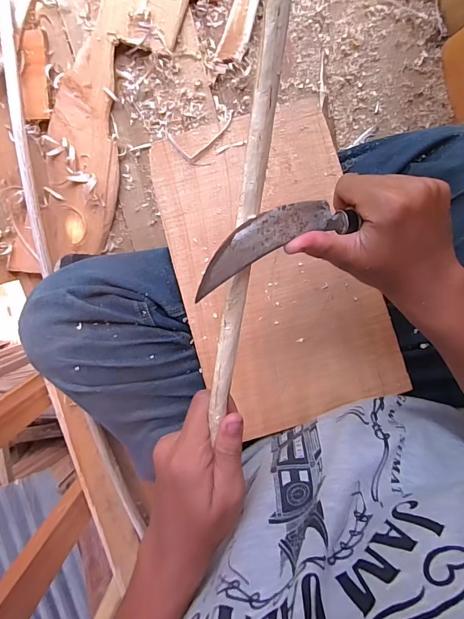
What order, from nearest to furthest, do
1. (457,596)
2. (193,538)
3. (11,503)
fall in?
(457,596) → (193,538) → (11,503)

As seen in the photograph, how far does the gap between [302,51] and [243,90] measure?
0.330 feet

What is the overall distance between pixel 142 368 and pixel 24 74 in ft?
1.49

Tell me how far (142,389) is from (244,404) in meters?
0.11

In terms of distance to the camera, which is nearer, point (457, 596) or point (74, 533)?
point (457, 596)

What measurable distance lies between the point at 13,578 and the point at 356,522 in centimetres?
47.2

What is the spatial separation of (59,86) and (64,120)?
0.150 feet

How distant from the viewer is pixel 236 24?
46.5 cm

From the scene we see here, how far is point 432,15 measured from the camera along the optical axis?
44.4 cm

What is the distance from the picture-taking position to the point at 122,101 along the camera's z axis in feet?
1.69

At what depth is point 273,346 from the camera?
38.3 centimetres

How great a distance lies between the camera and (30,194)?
505mm

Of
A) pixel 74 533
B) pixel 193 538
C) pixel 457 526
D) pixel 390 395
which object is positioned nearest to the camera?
pixel 457 526

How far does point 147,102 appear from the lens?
0.51 m

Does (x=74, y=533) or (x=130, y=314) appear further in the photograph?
(x=74, y=533)

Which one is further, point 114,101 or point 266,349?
point 114,101

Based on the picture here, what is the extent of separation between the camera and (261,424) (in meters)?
0.39

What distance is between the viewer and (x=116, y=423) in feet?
1.41

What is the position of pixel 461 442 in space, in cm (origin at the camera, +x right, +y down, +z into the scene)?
(22.0, 12.4, 35.4)

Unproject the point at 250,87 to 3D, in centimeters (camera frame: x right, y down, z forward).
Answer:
(2.8, -32.4, 49.8)

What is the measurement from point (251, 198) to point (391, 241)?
97 mm

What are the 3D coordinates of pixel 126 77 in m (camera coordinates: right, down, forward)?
(-0.151, -0.336, 0.506)

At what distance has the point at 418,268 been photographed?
23.6cm
